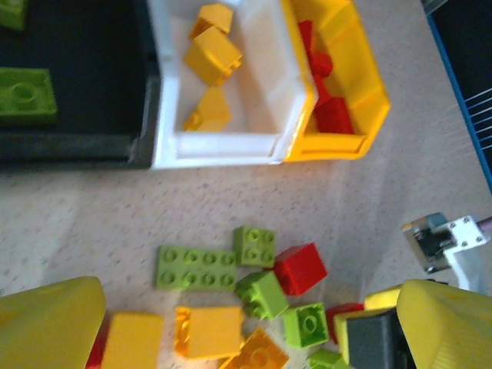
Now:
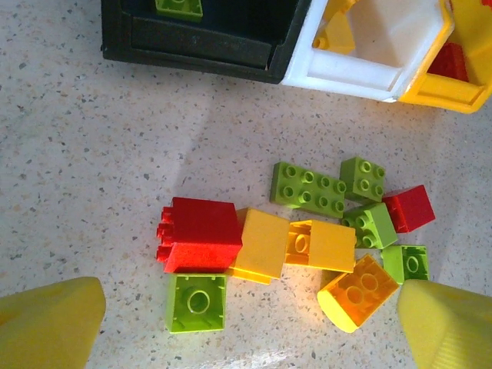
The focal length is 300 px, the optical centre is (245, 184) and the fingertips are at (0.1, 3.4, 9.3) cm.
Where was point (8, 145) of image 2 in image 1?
out of view
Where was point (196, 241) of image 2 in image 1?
out of view
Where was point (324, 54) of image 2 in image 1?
[192, 135]
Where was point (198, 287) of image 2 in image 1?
out of view
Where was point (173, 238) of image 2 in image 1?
out of view
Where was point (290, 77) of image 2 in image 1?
[158, 162]
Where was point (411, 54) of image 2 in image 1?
[285, 122]
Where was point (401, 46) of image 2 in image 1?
[277, 112]
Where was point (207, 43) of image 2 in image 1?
[55, 146]
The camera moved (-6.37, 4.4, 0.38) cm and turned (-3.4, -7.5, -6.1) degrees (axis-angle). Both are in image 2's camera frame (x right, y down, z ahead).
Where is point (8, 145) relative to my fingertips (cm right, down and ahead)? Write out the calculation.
Same point in image 1: out of view, so can't triangulate
Estimated depth ≈ 16.7 cm
Right of the camera ≈ -13.4 cm
Down from the camera ≈ -2.2 cm
From the fingertips = (right, down, depth) - fingertips = (-13.4, -2.2, 16.7) - (0.1, 3.4, 9.3) = (-13.5, -5.6, 7.4) cm
If I closed now, would that point be between the fingertips? no
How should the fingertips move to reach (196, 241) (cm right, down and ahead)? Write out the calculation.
Same point in image 1: out of view, so can't triangulate
Estimated depth ≈ 15.9 cm
Right of the camera = (x - centre x) × depth / focal length = (196 - 245) × 15.9 / 300 = -2.6 cm
Down from the camera = (y - centre y) × depth / focal length = (241 - 184) × 15.9 / 300 = 3.0 cm
From the fingertips = (right, down, depth) - fingertips = (-2.6, 3.0, 15.9) - (0.1, 3.4, 9.3) = (-2.7, -0.4, 6.6) cm
If I closed now, would that point be between the fingertips? no
